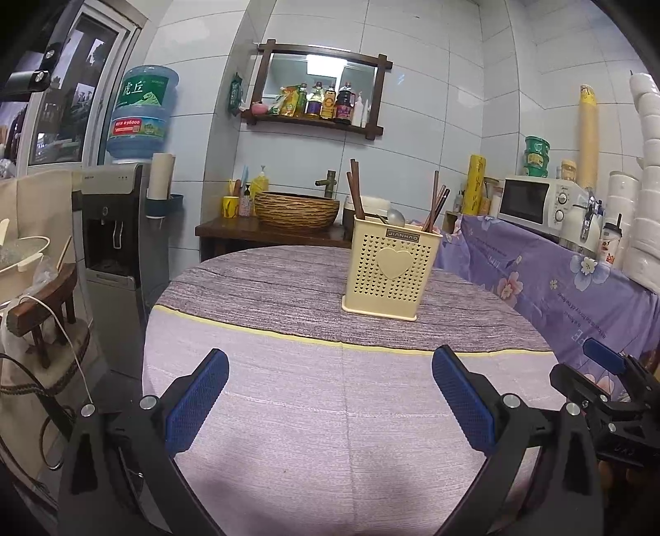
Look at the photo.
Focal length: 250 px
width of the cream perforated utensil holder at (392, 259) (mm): 131
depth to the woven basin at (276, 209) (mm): 956
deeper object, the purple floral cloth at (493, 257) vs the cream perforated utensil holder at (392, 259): purple floral cloth
